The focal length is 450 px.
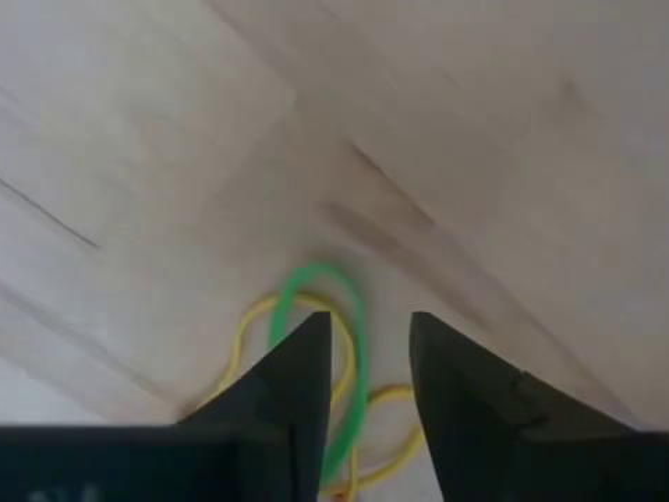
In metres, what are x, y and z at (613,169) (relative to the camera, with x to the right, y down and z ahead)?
(0.072, -0.021, 0.117)

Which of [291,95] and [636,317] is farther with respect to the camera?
[636,317]

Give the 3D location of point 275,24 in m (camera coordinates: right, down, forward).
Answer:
(-0.013, -0.049, 0.098)

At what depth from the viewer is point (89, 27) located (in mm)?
97

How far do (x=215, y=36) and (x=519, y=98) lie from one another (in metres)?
0.072

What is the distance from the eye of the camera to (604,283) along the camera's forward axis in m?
0.132

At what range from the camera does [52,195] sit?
4.44 inches

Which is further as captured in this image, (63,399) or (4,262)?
(63,399)

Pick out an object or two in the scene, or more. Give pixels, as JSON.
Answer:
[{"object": "green band", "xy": [333, 285]}]

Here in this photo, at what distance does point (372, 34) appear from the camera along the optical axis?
0.329ft

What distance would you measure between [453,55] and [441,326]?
62 millimetres

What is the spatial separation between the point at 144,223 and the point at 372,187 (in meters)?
0.060

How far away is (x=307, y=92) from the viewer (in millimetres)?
105

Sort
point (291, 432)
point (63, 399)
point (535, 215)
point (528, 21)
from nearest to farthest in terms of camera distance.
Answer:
point (291, 432)
point (528, 21)
point (535, 215)
point (63, 399)

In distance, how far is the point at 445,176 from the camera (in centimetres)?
11.6

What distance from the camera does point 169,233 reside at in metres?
0.119

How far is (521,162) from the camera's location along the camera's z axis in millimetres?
115

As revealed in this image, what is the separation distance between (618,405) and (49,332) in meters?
0.183
